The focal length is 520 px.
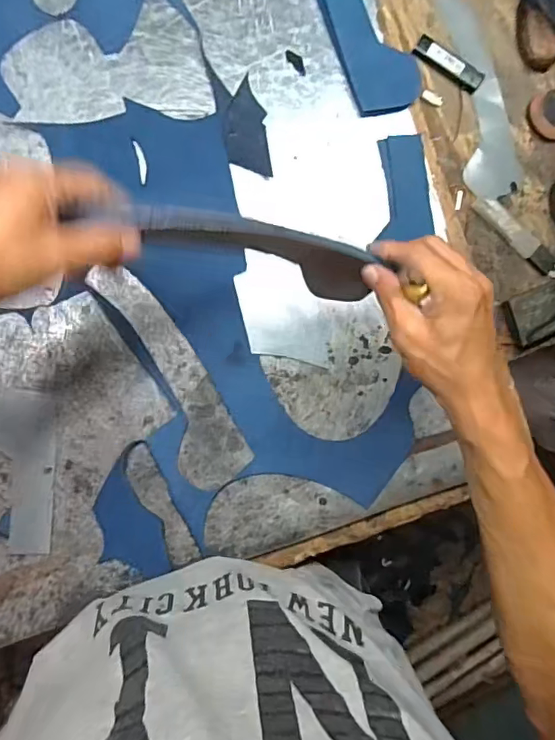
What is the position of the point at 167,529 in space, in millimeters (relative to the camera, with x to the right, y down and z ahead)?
(-102, 148, 480)

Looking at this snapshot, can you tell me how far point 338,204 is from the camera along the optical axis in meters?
0.506

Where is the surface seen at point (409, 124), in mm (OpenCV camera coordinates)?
(132, -245, 511)

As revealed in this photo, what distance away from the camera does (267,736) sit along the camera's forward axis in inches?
10.94

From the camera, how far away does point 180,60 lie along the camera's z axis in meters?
0.484

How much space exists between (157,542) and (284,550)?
11.9cm

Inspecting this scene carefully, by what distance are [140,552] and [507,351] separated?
42.0 centimetres

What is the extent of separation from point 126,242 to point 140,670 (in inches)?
10.50

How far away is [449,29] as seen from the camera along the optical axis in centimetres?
54.8

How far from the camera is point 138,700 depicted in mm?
306

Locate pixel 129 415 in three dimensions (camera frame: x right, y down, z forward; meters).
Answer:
(-0.137, 0.042, 0.476)

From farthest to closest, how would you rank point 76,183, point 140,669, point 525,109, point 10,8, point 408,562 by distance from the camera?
point 408,562 → point 525,109 → point 10,8 → point 140,669 → point 76,183

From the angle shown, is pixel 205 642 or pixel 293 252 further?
pixel 293 252

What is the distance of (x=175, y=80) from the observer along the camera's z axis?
48.2cm

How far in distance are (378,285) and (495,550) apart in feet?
0.685

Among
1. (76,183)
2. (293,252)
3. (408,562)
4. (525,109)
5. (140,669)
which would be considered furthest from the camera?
(408,562)

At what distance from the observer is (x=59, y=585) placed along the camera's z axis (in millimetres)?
467

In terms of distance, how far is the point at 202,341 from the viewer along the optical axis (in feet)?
1.596

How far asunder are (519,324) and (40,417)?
48.1 centimetres

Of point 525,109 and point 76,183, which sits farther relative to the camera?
point 525,109

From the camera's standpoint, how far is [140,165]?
47.6cm

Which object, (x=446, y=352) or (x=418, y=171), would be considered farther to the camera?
(x=418, y=171)

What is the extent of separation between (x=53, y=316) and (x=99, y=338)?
0.045 meters
